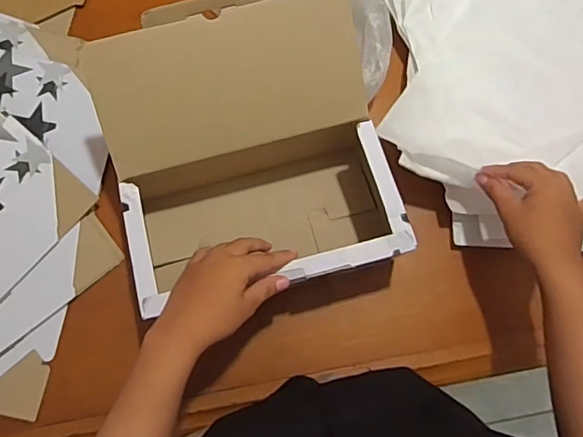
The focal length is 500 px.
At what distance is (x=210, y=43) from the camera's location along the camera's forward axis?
0.483m

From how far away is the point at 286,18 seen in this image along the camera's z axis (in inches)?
19.13

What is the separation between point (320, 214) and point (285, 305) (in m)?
0.116

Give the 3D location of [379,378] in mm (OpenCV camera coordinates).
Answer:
(67, 124, 426)

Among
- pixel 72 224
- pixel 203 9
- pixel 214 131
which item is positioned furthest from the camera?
pixel 72 224

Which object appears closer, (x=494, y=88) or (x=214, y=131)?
(x=214, y=131)

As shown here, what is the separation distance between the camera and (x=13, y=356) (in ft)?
1.867

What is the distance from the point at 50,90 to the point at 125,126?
0.204 m

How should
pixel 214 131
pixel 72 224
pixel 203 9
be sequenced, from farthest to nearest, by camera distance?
pixel 72 224, pixel 214 131, pixel 203 9

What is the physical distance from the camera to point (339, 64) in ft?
1.686

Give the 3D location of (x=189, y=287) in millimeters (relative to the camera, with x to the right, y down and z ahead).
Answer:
(-93, 60, 453)

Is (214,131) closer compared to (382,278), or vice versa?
(214,131)

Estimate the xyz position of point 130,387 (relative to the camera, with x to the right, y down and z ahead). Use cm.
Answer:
(-13.1, 13.3, 41.0)

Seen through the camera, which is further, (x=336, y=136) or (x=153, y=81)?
(x=336, y=136)

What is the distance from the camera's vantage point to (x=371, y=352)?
23.39 inches

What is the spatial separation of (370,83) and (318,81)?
0.101m

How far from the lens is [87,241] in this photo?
59.4cm

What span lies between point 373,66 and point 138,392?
17.22 inches

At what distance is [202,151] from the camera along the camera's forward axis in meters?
0.532

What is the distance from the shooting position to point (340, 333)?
1.953 feet

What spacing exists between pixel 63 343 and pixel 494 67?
2.036ft

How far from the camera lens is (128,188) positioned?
51.7 centimetres

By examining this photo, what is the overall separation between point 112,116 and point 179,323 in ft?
0.716
